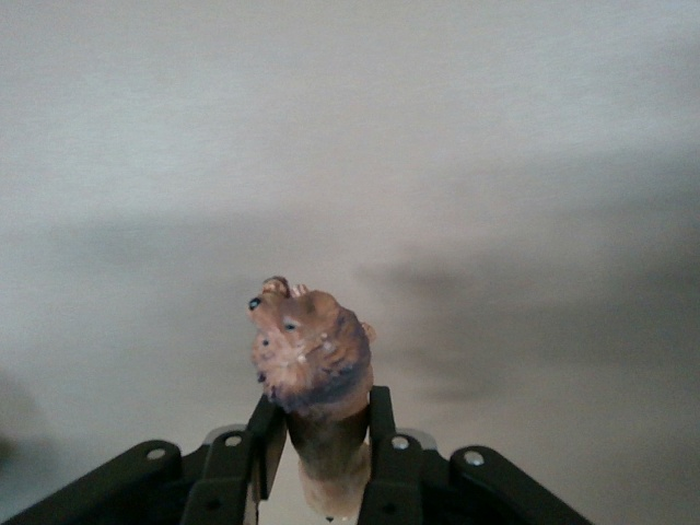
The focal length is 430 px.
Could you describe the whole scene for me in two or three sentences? Two black gripper fingers with silvery screws reach in from the bottom of the view and pinch a small figurine with a brown, furry-looking animal head and a paler lower part. Behind it is a plain, light grey surface with soft, blurry shadows on it.
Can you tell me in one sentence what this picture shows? A black gripper holds a small brown animal figurine in front of a plain, pale grey surface.
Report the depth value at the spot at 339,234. That's 0.233 meters.
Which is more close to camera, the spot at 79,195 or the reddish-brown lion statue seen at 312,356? The reddish-brown lion statue seen at 312,356 is closer to the camera.
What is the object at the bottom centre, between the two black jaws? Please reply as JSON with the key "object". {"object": "small brown animal figurine, possibly a lion"}
